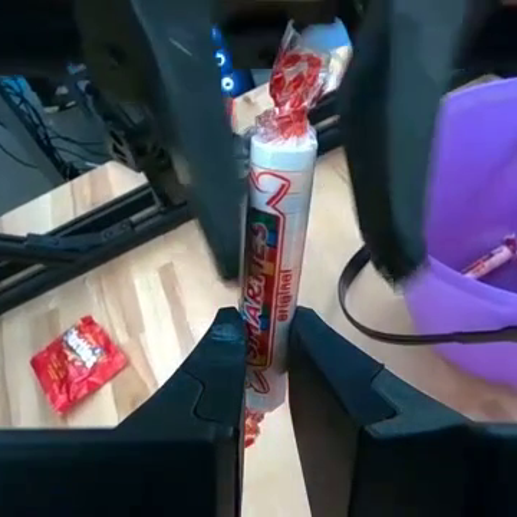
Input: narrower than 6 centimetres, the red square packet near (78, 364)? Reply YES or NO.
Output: NO
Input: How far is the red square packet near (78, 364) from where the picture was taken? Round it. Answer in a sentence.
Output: Seen from the camera, the red square packet near (78, 364) lies at a depth of 43 centimetres.
